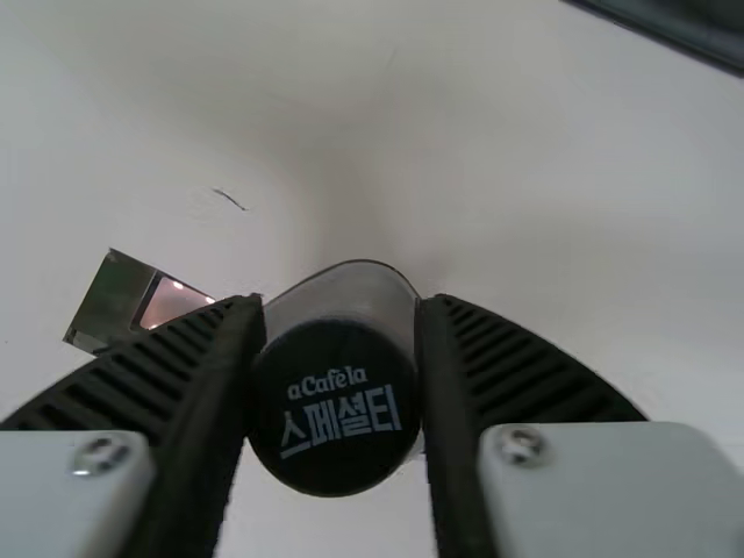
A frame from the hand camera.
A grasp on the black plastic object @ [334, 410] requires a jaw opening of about 3.6 cm.
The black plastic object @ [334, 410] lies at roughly 9.7 cm from the camera.
